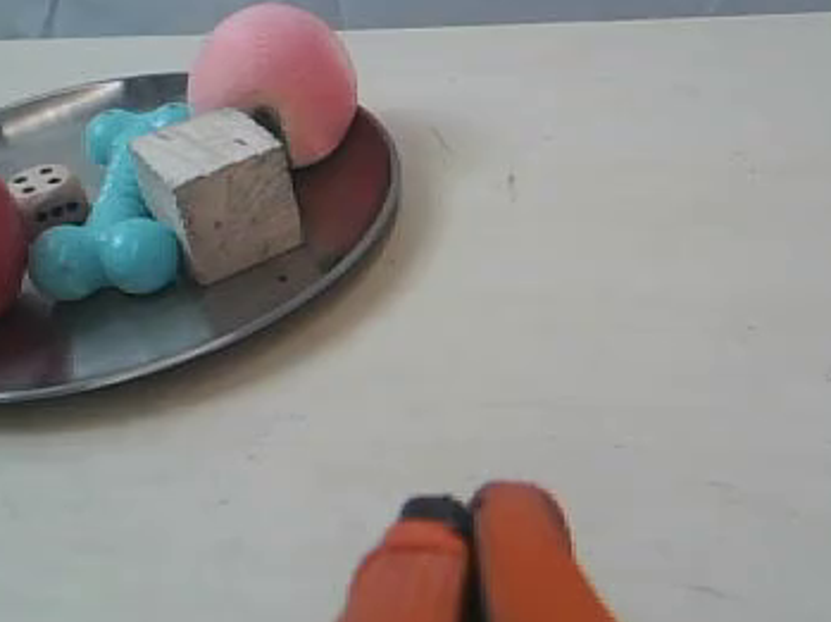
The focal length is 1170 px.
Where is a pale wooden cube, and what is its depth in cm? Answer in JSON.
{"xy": [215, 189], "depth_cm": 46.9}
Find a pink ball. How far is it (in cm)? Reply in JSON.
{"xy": [272, 79], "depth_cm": 52.5}
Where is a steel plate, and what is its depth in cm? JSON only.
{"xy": [317, 234], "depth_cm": 51.1}
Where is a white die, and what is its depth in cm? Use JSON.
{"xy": [48, 189], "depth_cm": 51.6}
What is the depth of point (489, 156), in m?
0.561
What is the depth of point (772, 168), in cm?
52.7
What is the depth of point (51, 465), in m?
0.405
